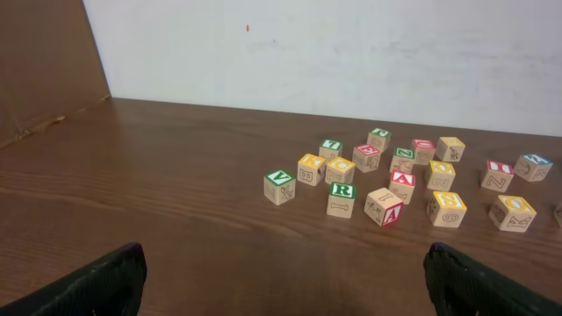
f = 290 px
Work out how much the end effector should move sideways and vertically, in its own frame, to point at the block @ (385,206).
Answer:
right by 0.115 m; down by 0.118 m
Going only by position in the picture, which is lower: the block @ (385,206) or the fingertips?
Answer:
the fingertips
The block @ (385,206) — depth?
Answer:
around 0.321 m
